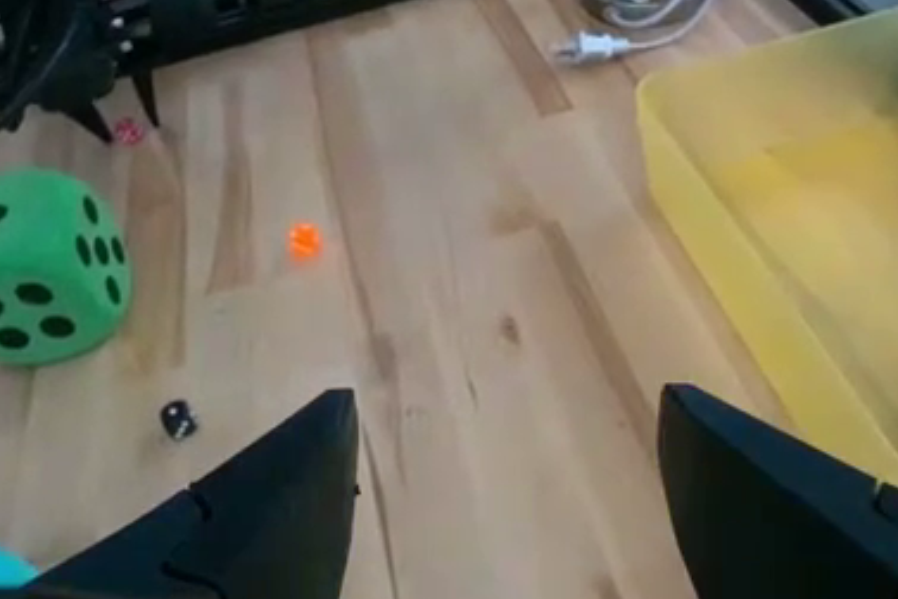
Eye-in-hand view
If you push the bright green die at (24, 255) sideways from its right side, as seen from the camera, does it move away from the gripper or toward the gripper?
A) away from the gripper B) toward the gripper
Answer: A
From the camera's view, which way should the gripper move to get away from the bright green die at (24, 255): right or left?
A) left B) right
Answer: B
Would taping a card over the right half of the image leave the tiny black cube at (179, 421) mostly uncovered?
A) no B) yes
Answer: B
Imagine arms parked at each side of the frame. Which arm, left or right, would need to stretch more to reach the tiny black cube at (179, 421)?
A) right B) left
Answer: A
